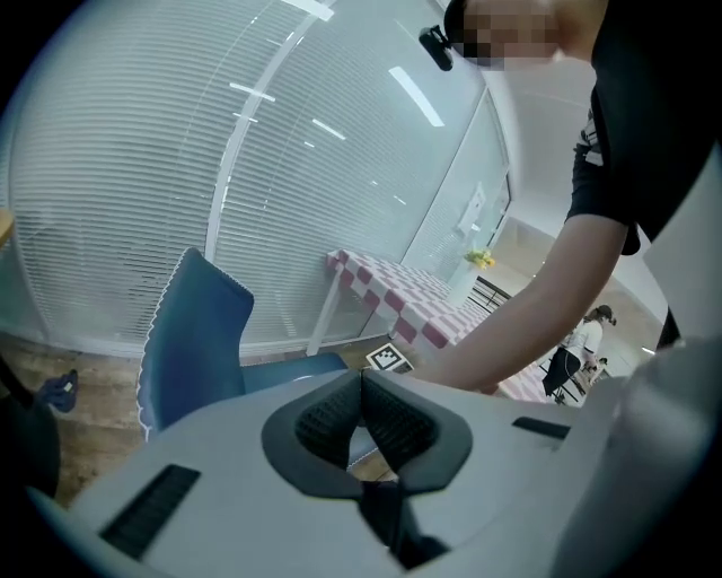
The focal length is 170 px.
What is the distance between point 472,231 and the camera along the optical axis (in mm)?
1791

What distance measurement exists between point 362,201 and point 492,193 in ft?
6.24

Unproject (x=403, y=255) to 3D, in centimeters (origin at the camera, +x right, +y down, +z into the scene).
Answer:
(29.3, -22.5, 126.3)

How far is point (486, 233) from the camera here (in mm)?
2170

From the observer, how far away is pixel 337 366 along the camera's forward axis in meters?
0.61

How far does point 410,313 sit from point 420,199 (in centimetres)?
85.1

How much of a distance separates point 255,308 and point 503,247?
5.42 meters

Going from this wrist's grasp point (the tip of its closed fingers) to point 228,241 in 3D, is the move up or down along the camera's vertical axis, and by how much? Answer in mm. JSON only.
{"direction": "up", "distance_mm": 229}

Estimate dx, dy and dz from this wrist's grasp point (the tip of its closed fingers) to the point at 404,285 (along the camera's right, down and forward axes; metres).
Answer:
(0.182, -0.054, 0.688)

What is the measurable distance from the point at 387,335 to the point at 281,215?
62.33 inches

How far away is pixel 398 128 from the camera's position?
0.68 meters

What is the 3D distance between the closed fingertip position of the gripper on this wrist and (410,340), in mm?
496

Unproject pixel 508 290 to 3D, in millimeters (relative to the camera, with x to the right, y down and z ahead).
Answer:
(3936, 151, 3852)

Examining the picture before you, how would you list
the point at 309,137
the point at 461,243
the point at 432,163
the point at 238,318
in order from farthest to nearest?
the point at 461,243 > the point at 432,163 > the point at 309,137 > the point at 238,318

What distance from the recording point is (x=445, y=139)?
85.8cm

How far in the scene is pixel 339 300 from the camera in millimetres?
999

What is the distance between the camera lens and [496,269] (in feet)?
13.22

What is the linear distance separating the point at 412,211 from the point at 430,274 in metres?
0.65

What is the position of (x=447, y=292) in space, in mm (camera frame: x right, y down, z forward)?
(572, 54, 1108)

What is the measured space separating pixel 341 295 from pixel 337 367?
535mm

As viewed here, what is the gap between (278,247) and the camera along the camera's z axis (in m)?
0.70

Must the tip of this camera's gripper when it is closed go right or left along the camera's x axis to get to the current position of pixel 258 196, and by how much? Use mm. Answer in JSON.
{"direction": "left", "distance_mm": 412}

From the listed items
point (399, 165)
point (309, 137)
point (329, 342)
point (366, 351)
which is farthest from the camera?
point (366, 351)

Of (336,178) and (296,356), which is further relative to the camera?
(296,356)

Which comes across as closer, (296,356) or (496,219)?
(296,356)

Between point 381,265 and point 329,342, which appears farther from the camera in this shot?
point 329,342

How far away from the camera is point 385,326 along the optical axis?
66.68 inches
